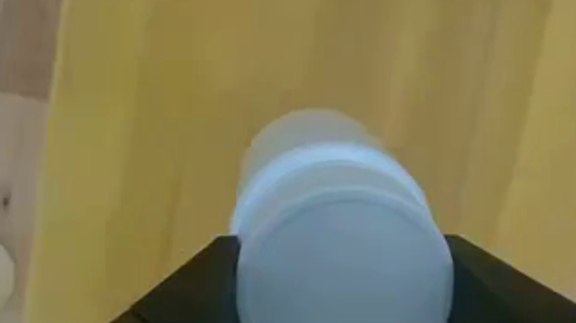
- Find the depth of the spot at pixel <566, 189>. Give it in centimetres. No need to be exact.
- Roughly 26 centimetres
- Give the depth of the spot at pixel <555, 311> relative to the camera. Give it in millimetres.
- Roughly 75 millimetres
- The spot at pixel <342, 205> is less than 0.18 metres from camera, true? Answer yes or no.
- Yes
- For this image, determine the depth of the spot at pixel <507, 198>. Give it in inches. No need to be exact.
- Roughly 10 inches
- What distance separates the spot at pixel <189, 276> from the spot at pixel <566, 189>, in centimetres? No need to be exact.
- Roughly 22 centimetres
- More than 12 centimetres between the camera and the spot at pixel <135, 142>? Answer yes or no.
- Yes
